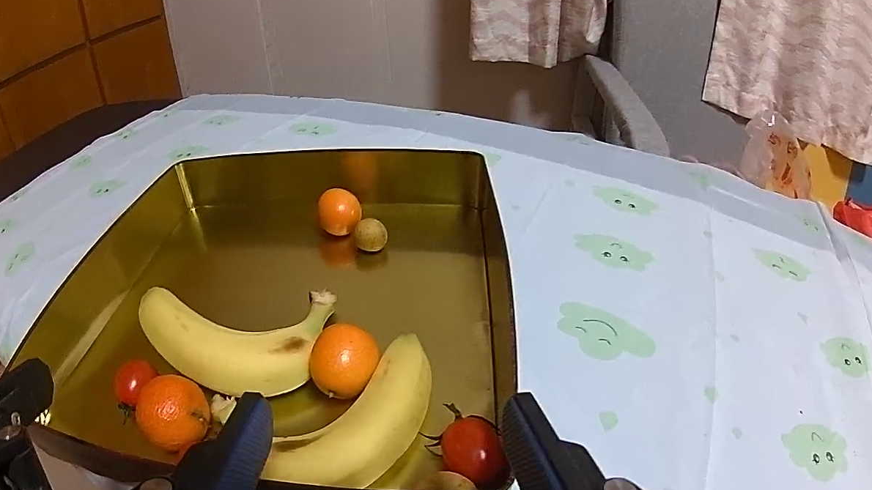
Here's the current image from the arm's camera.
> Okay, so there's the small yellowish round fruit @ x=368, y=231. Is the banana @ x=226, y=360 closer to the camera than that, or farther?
closer
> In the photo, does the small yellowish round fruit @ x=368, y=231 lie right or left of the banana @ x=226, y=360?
right
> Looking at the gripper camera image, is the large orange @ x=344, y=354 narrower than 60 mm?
yep
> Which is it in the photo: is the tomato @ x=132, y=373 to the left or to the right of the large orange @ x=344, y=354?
left
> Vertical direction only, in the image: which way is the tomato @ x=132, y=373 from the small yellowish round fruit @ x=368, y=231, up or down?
down
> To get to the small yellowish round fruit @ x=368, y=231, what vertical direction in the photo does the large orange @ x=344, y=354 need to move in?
up
